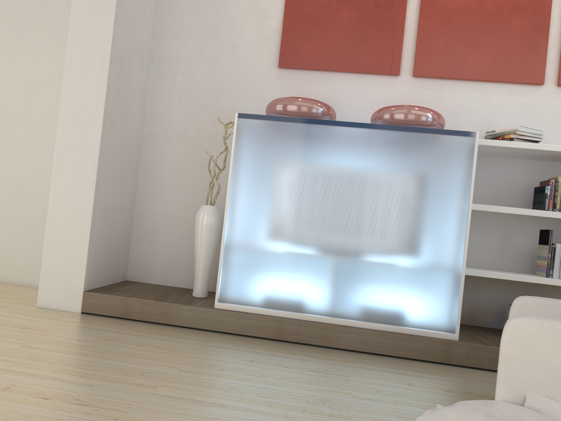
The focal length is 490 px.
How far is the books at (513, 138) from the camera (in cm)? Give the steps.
Endpoints: (487, 137), (540, 140)
Real span ≈ 40.0 cm
Span in the image = √((540 - 487)² + (140 - 137)²) = 53 px
Distance from the camera = focal length · real span / span in the image = 490 · 40.0 / 53 = 369.8 cm
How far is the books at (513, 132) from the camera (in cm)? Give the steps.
Endpoints: (485, 135), (542, 136)
Real span ≈ 42.5 cm
Span in the image = √((542 - 485)² + (136 - 135)²) = 57 px
Distance from the camera = focal length · real span / span in the image = 490 · 42.5 / 57 = 365.4 cm
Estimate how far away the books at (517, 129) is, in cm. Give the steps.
Endpoints: (486, 131), (543, 131)
Real span ≈ 42.8 cm
Span in the image = 543 - 486 = 57 px
Distance from the camera = focal length · real span / span in the image = 490 · 42.8 / 57 = 367.9 cm
